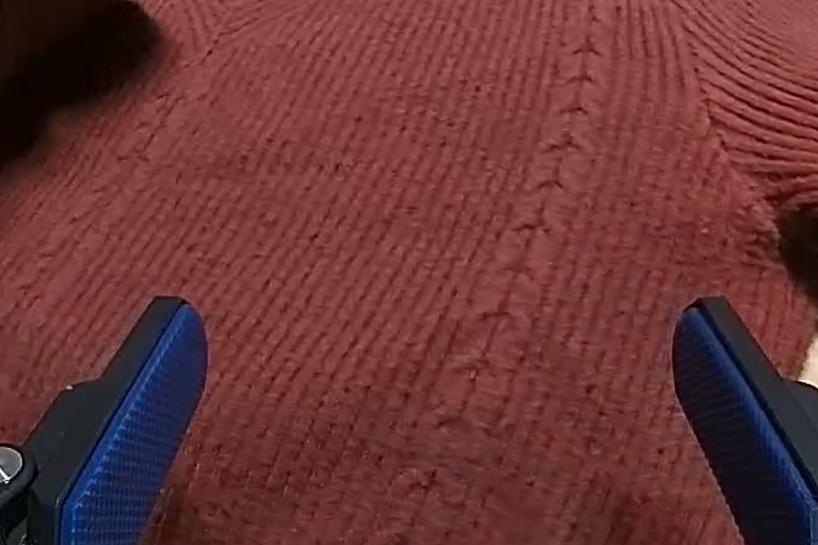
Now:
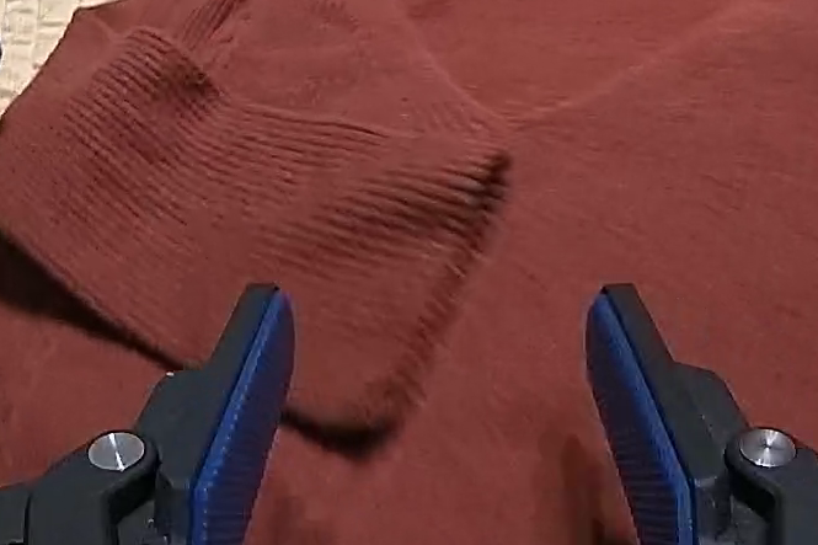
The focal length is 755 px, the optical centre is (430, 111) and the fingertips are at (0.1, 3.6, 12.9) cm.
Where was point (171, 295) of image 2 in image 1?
out of view
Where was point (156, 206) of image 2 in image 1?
out of view
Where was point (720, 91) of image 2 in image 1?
out of view
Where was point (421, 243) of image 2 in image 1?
[166, 62]
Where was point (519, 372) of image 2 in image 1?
[225, 136]
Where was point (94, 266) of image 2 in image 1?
out of view
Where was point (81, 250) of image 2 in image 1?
out of view
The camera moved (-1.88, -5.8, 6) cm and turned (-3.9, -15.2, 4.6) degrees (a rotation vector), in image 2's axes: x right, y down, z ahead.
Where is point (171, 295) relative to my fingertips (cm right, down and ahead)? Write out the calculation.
In image 1: out of view, so can't triangulate
Estimated depth ≈ 19.0 cm
Right of the camera ≈ -6.9 cm
Down from the camera ≈ 5.0 cm
Offset = (right, down, depth) - fingertips = (-6.9, 5.0, 19.0) - (0.1, 3.6, 12.9) = (-7.0, 1.4, 6.1) cm
If I closed now, would that point be between the fingertips? no
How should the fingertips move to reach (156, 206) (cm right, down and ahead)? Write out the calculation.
In image 1: out of view, so can't triangulate
Estimated depth ≈ 20.8 cm
Right of the camera ≈ -7.9 cm
Down from the camera ≈ 2.8 cm
Offset = (right, down, depth) - fingertips = (-7.9, 2.8, 20.8) - (0.1, 3.6, 12.9) = (-8.0, -0.8, 7.9) cm
If I closed now, would that point be between the fingertips? no
